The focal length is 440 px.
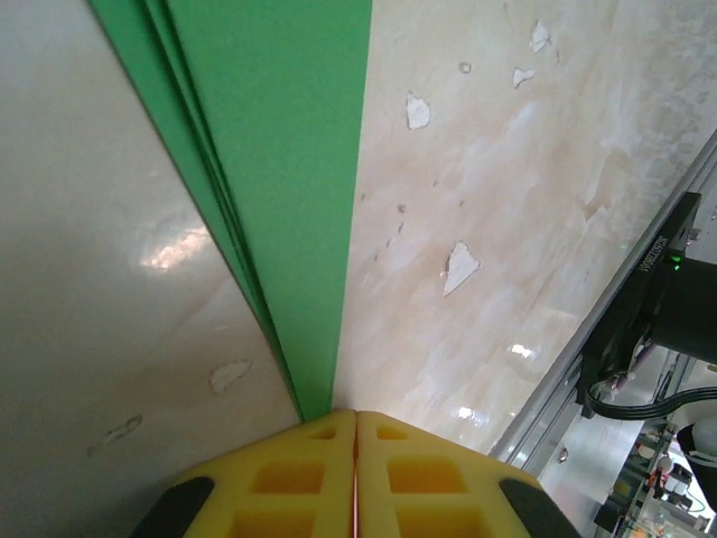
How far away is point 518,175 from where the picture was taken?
4.57 inches

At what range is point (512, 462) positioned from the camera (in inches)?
7.83

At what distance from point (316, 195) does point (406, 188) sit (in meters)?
0.023

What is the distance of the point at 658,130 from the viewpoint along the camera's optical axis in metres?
0.213

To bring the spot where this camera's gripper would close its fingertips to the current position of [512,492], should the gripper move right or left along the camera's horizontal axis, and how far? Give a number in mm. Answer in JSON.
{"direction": "right", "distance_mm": 22}

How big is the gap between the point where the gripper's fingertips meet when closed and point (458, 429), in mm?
60

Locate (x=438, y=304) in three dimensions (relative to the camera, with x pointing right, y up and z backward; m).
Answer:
(0.021, -0.008, -0.106)

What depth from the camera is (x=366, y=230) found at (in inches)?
3.10

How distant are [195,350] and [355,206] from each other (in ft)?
0.113

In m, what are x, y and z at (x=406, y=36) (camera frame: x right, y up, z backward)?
(0.009, 0.038, -0.071)

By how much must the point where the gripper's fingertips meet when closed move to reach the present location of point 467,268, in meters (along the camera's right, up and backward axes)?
(0.029, 0.035, -0.018)

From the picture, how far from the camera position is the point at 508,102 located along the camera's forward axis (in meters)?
0.101

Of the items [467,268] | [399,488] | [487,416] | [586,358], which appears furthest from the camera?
[586,358]

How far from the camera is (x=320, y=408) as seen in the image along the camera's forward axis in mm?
84

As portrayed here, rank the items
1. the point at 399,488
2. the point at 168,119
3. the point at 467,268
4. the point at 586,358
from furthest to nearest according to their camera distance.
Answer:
the point at 586,358 > the point at 467,268 > the point at 399,488 > the point at 168,119

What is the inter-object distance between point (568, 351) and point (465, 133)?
166 millimetres

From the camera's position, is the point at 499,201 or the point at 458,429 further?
the point at 458,429

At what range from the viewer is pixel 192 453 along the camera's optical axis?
66mm

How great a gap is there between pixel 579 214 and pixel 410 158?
0.363 ft

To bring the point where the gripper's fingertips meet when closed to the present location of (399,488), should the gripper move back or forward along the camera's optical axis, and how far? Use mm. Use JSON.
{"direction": "back", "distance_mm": 22}

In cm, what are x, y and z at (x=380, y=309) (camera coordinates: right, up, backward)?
(0.6, -0.7, -8.9)

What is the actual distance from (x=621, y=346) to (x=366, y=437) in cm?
24.6

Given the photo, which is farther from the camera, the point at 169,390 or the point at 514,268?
the point at 514,268

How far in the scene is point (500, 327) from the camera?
0.460 ft

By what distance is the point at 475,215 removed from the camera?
106mm

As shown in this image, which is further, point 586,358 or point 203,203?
point 586,358
